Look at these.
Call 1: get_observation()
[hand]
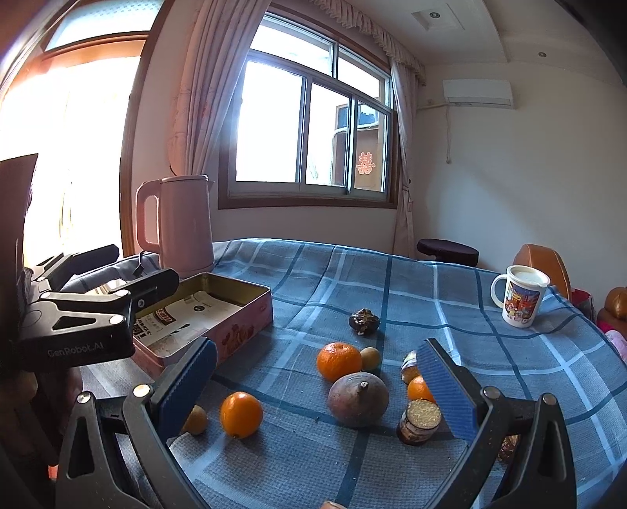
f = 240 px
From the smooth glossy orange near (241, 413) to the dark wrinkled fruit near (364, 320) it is 20.8 cm.
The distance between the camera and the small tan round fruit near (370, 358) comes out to 24.7 cm.
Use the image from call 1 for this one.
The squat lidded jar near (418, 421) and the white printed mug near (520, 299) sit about 33.2 cm from each other.
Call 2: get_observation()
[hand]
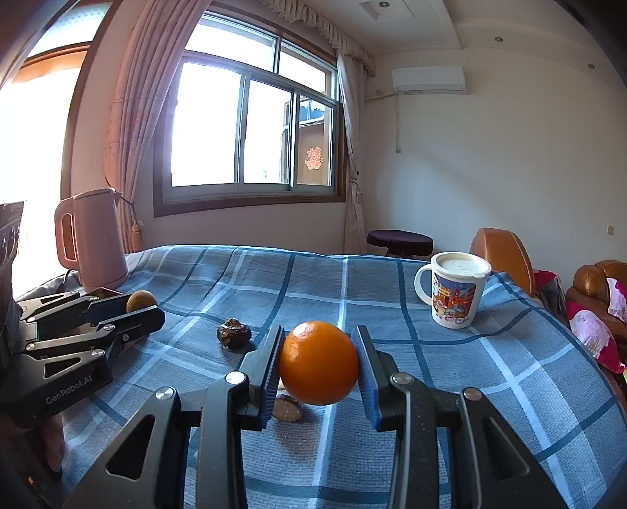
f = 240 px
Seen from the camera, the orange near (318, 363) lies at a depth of 9.0 cm.
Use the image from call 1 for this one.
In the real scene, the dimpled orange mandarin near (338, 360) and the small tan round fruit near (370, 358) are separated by 4.5 cm, point to point.
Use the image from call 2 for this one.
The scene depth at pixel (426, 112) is 188.3 cm.
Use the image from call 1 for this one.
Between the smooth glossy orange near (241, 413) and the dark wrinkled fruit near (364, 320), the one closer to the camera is the smooth glossy orange.
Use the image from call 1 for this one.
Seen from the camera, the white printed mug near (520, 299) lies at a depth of 31.0 cm.
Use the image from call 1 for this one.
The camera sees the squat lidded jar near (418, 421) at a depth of 15.0 cm.
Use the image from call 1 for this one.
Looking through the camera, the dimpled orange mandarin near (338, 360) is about 22.5 cm away.
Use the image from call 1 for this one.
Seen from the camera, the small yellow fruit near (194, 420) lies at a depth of 14.8 cm.
